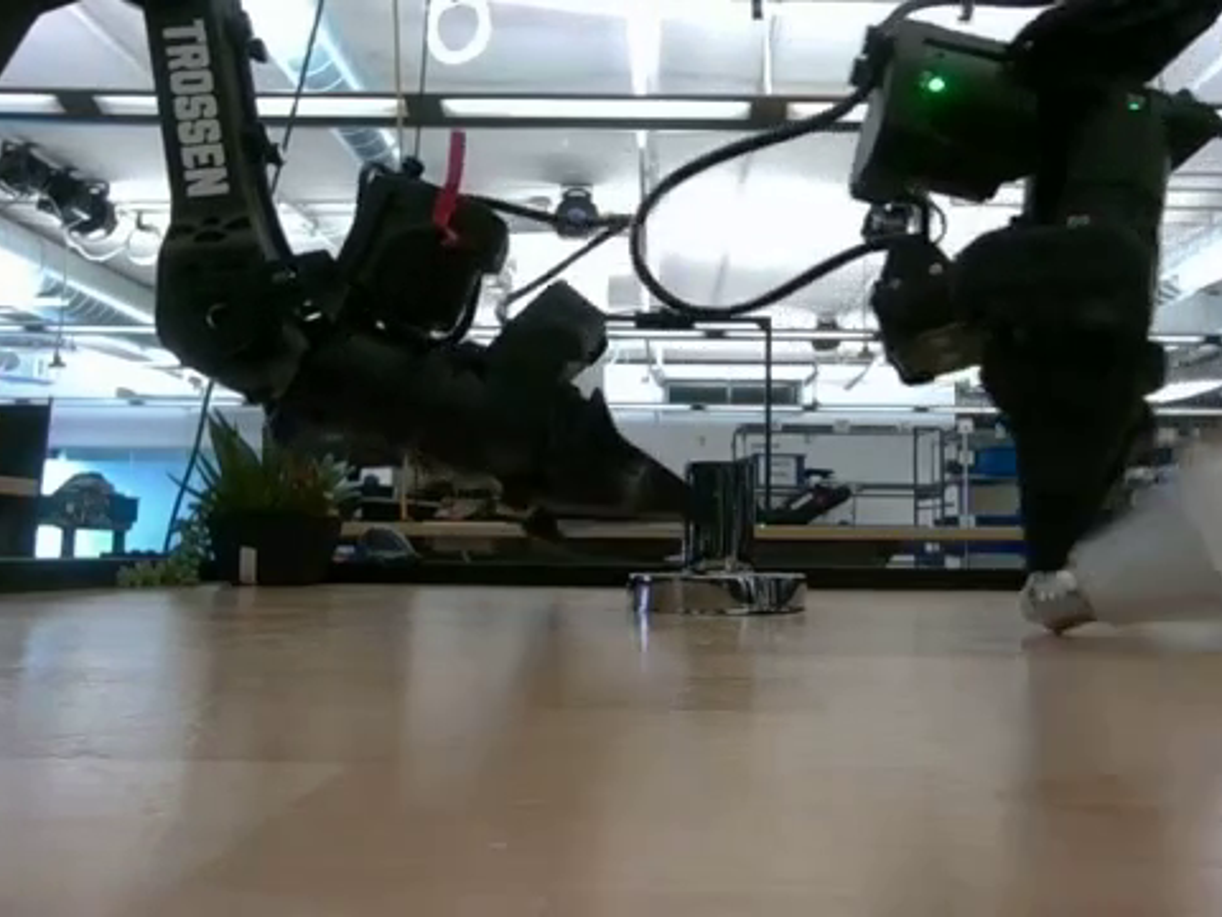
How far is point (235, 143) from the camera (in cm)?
40.9
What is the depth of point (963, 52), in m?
0.36
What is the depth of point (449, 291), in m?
0.42
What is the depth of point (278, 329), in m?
0.39
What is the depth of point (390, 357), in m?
0.40
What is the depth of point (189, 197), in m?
0.40
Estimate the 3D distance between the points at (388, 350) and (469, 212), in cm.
8.2
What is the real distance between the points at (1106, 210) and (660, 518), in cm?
23.5
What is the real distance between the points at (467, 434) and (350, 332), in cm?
7.9
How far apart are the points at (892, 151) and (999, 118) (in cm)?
4.3
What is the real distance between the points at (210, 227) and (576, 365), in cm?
18.7
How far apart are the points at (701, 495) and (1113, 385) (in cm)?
18.7
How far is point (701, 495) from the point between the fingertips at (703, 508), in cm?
0.8
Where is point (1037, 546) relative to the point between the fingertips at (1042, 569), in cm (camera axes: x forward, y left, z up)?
-0.7, 0.5, 1.0
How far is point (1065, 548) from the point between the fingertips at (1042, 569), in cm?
1.6
